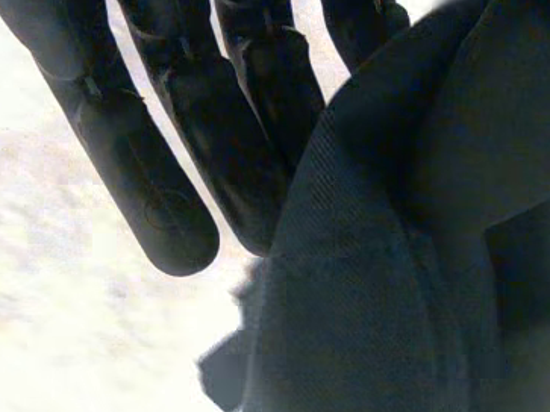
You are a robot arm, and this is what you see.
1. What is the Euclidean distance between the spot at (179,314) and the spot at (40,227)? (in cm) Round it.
16 centimetres
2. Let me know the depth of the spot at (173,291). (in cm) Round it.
63 centimetres
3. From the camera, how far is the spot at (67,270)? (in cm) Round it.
61 centimetres
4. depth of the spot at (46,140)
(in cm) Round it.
61 centimetres
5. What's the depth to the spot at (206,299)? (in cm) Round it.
64 centimetres
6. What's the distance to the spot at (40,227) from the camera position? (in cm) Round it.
60 centimetres
